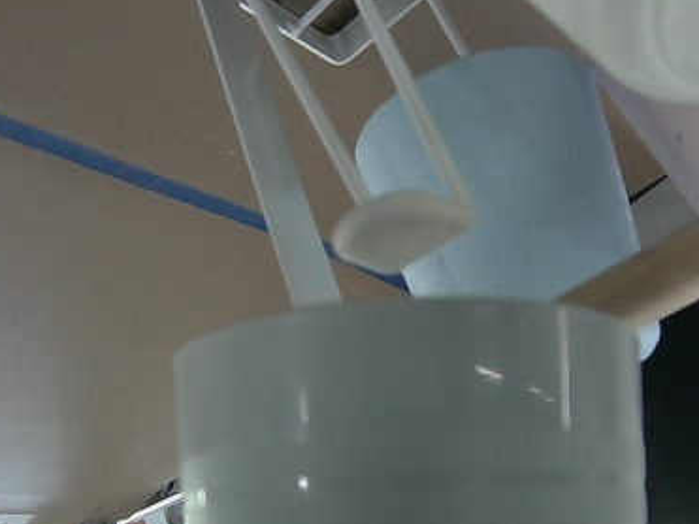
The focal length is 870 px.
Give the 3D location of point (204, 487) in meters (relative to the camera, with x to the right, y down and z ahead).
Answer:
(-0.019, 0.030, 0.115)

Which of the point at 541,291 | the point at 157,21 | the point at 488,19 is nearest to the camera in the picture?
the point at 541,291

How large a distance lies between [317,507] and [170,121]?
0.859 feet

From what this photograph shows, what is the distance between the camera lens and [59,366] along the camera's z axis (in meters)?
0.482

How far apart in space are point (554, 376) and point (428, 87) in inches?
5.56

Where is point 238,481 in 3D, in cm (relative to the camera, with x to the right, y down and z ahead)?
(-1.4, 2.8, 10.9)

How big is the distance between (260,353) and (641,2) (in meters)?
0.064

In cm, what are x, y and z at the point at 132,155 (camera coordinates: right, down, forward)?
(-8.7, -4.3, 35.2)

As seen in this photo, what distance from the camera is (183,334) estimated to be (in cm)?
49.5

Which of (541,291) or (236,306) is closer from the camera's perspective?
(541,291)

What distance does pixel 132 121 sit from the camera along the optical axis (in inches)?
13.21

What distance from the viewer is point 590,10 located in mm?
112

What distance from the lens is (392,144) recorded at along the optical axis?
0.243 meters

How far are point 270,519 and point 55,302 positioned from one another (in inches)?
13.75

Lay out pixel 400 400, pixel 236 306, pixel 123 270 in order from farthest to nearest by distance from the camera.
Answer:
pixel 236 306 > pixel 123 270 > pixel 400 400

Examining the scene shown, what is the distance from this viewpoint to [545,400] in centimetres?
10.7

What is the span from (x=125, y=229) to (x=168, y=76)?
0.096m

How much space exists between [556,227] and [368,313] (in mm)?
125

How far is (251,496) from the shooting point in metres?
0.108

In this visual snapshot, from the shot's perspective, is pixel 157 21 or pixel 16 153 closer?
pixel 157 21

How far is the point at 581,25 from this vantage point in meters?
0.117

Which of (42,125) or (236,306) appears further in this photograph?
(236,306)

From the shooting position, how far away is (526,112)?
0.747 ft
